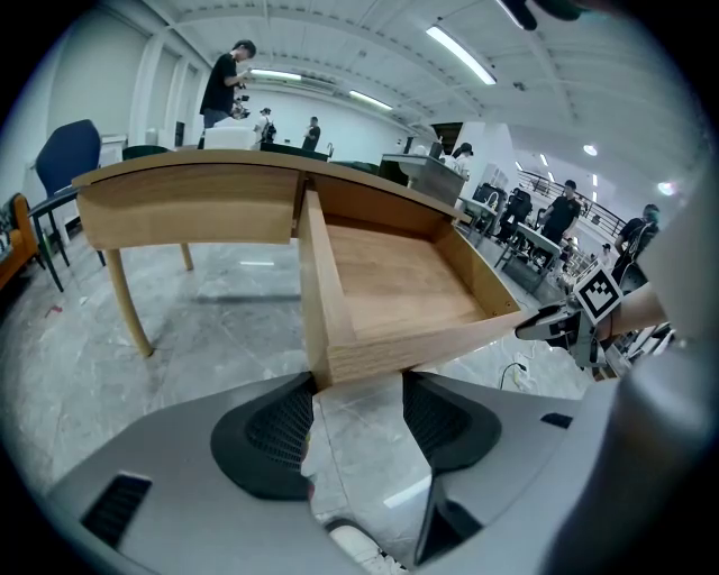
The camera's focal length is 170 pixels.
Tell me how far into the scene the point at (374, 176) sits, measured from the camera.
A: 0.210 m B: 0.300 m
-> A
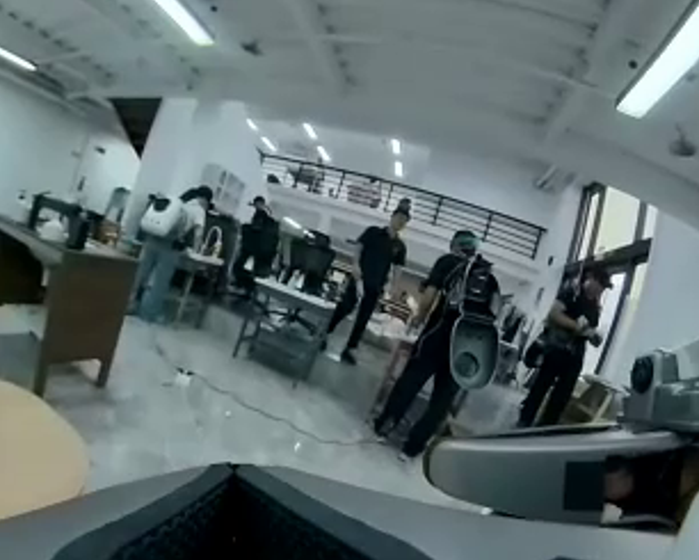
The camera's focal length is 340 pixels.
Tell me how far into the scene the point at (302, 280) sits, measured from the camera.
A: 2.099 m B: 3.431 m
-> B
